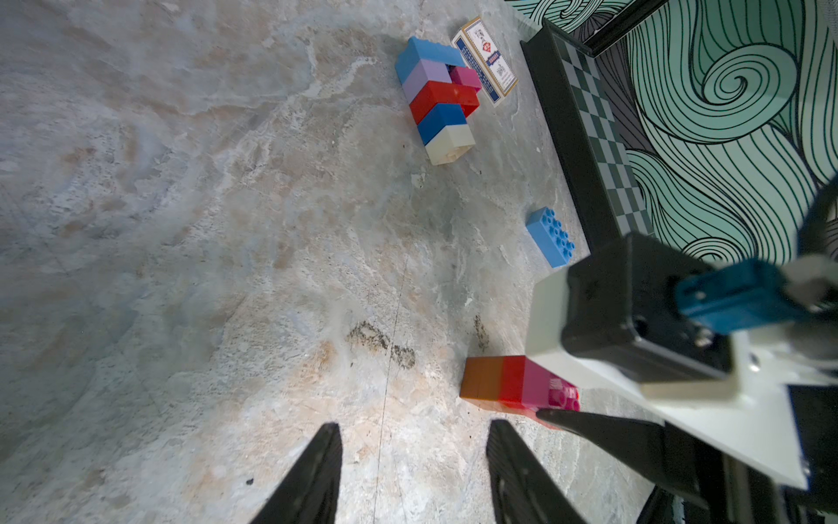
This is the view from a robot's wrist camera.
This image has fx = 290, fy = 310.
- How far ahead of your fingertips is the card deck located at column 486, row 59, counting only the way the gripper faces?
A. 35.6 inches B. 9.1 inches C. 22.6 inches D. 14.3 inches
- D.
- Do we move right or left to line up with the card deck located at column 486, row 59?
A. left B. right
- B.
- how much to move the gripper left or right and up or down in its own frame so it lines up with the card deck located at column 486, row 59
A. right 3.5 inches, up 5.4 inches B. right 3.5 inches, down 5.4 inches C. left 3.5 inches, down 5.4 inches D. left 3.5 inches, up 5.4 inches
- A.
